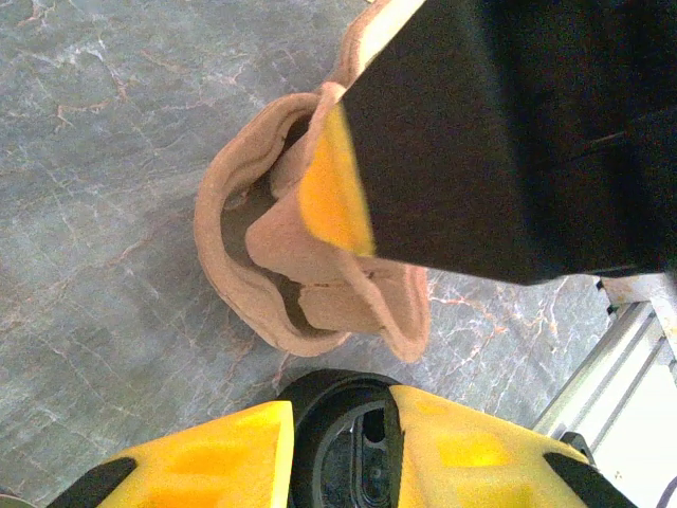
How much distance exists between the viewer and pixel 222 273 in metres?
0.15

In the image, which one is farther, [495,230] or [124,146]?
[124,146]

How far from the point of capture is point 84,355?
17.8 centimetres

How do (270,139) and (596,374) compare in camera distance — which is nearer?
(270,139)

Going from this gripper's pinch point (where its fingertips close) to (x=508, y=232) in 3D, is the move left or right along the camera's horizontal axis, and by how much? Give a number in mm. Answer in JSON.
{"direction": "right", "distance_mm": 26}

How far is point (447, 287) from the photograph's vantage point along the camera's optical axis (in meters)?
0.30

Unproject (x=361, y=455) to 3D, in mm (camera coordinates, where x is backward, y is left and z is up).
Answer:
(-187, -13, -91)

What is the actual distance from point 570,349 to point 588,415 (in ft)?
0.19

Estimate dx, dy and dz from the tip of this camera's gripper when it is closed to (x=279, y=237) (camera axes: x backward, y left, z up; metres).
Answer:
(-0.046, 0.019, 0.041)

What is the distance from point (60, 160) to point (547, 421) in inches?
14.75

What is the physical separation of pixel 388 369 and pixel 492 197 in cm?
21.2

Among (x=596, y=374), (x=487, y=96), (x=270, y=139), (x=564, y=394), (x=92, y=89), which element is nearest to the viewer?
(x=487, y=96)

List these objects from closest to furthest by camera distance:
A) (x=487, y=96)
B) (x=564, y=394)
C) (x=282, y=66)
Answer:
(x=487, y=96), (x=282, y=66), (x=564, y=394)

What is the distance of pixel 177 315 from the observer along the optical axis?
7.94 inches

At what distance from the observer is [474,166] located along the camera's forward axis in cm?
6.7

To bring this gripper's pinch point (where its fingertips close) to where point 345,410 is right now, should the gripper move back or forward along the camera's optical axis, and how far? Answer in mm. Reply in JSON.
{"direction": "forward", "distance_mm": 93}

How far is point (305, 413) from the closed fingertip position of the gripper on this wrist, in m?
0.10

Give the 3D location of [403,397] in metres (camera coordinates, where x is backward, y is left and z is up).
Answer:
(-0.086, -0.014, -0.029)

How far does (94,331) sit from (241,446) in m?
0.14

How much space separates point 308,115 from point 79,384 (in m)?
0.15

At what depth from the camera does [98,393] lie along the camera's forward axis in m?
0.18

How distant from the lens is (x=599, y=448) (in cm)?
36.1

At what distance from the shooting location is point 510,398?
314mm

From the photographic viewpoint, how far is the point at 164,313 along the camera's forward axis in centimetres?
19.9

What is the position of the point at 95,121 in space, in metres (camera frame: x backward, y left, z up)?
(-0.199, 0.115, 0.065)

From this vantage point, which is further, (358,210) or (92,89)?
(92,89)

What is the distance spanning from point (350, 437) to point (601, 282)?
15.47 inches
